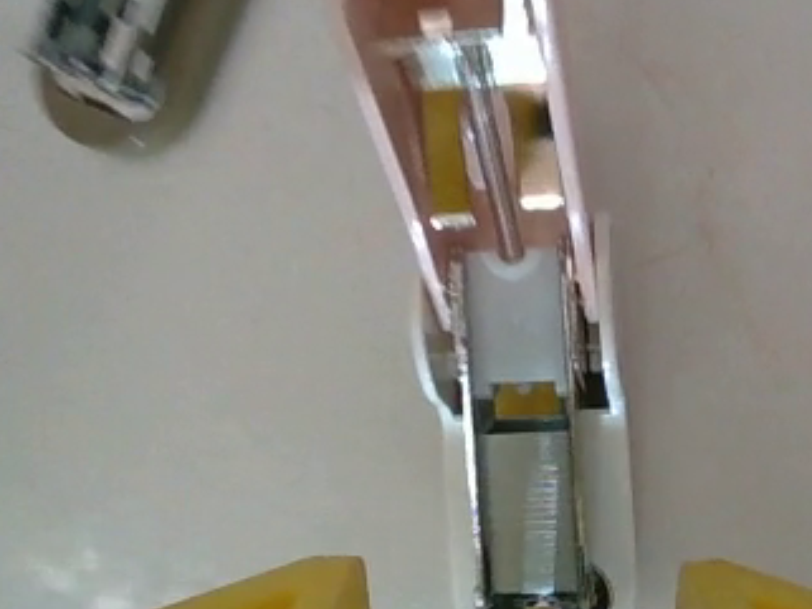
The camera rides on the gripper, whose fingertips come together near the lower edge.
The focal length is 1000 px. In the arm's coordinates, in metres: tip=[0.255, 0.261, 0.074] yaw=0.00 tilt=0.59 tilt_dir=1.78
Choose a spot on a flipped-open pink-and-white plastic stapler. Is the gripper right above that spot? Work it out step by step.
Flipped-open pink-and-white plastic stapler: pixel (527, 481)
Where the gripper would land: (562, 531)
Offset right in the image ≈ -0.005 m
Offset up in the image ≈ 0.007 m
Image right, in the arm's axes = (cos(yaw), sin(yaw)) = (cos(0.00), sin(0.00)) = (1.000, 0.000)
Image up, in the arm's axes = (-sin(yaw), cos(yaw)) = (0.000, 1.000)
Move = offset right × image right + offset up × image up = -0.005 × (1.000, 0.000) + 0.007 × (0.000, 1.000) = (-0.005, 0.007) m
New position = tip + move = (0.255, 0.261) + (-0.005, 0.007) = (0.250, 0.268) m
Distance to move = √((-0.005)² + 0.007²) = 0.009 m
Lined up (within 0.02 m)? 0.009 < 0.02, so yes
